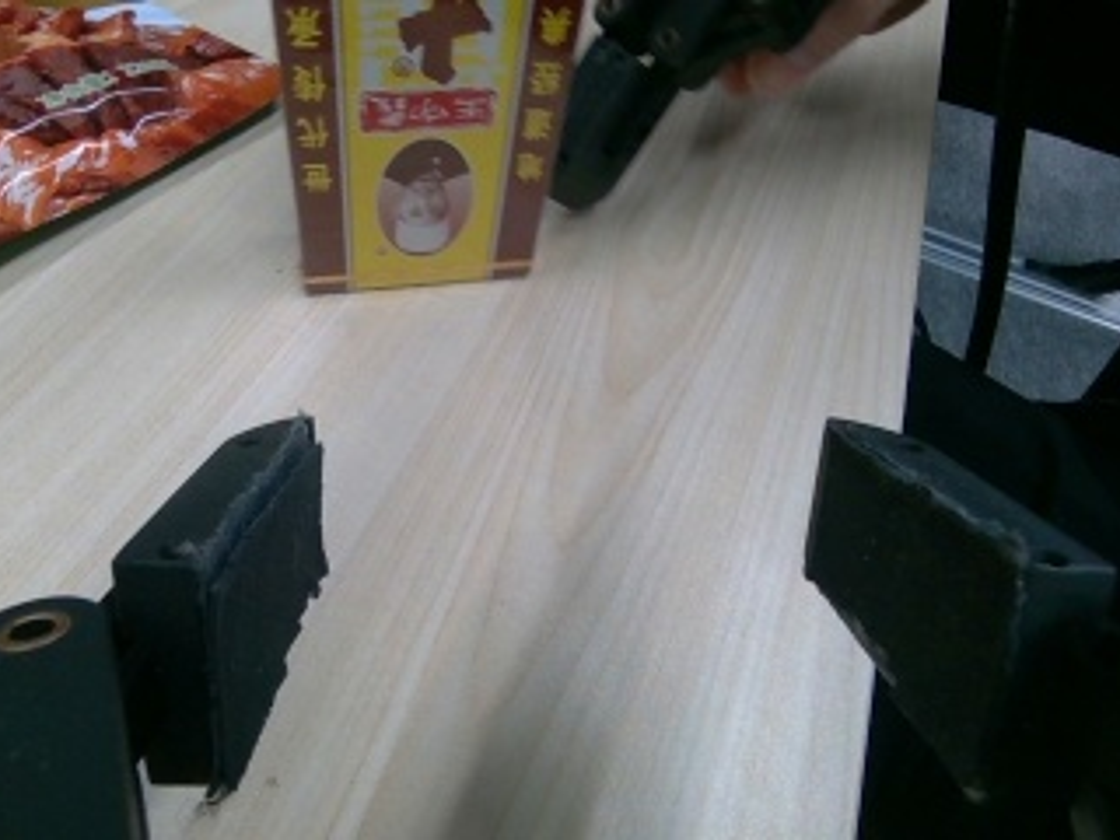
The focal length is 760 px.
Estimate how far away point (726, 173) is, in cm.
24.2
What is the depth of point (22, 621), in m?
0.07
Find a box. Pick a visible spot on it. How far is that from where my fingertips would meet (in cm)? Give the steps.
Where the fingertips would meet: pixel (565, 470), depth ≈ 11.4 cm
Box: pixel (425, 78), depth ≈ 15.5 cm
Ahead = object depth - fingertip depth = 15.5 - 11.4 = 4.1 cm
Right of the fingertips ≈ -2.5 cm
Down from the fingertips ≈ -7.7 cm
Total distance = √(ahead² + right² + down²) = √(4.1² + (-2.5)² + (-7.7)²) = 9.1 cm
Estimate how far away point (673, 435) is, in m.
0.18
